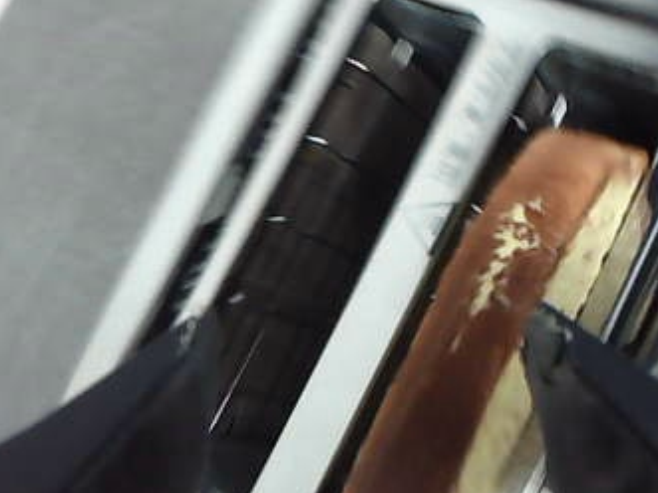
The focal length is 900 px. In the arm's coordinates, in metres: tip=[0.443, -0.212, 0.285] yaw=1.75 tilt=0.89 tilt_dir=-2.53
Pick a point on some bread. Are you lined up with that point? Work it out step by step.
Bread: at (454, 410)
Where the gripper would land if lowered straight down: (485, 384)
Error right in the image: about -0.006 m
Error up in the image: about -0.005 m
Image right, in the arm's axes = (cos(yaw), sin(yaw)) = (cos(1.75), sin(1.75)) = (-0.178, 0.984)
Image up, in the arm's axes = (-sin(yaw), cos(yaw)) = (-0.984, -0.178)
Move = error right * image right + error up * image up = -0.006 * (-0.178, 0.984) + (-0.005) * (-0.984, -0.178) = (0.006, -0.005) m
New position = tip + move = (0.443, -0.212) + (0.006, -0.005) = (0.449, -0.217) m
Length of the move = sqrt(0.006^2 + (-0.005)^2) = 0.008 m
Lined up (within 0.02 m)? 0.008 < 0.02, so yes
